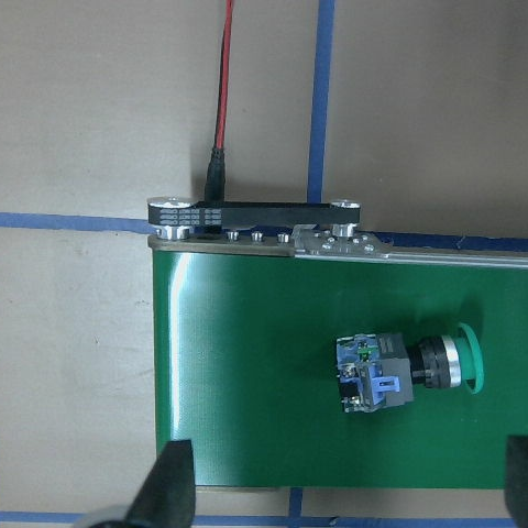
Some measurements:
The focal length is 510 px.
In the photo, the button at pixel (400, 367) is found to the right of the gripper.
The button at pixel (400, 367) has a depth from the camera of 0.277 m.
